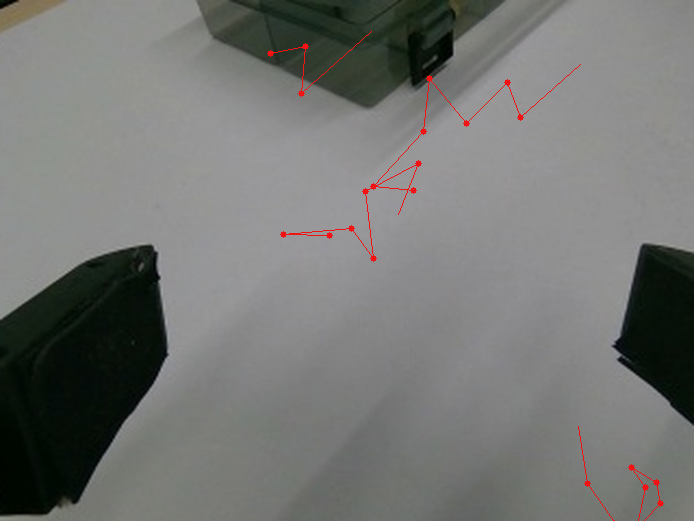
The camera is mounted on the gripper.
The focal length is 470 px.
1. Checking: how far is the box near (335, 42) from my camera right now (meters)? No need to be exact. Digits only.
0.20
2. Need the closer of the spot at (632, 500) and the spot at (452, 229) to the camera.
spot at (632, 500)
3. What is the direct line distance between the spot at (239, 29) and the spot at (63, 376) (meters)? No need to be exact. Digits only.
0.23
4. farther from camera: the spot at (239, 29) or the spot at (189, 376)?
spot at (239, 29)
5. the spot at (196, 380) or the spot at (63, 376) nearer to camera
spot at (63, 376)
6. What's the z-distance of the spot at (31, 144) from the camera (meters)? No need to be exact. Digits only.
0.24
